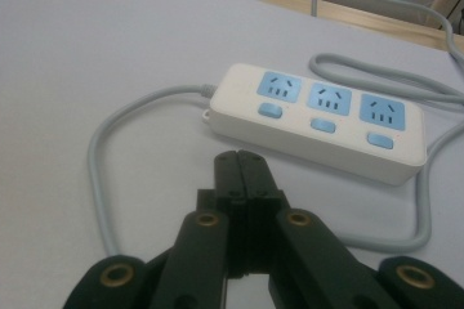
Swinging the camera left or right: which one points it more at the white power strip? Right
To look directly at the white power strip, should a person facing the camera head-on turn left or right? Left
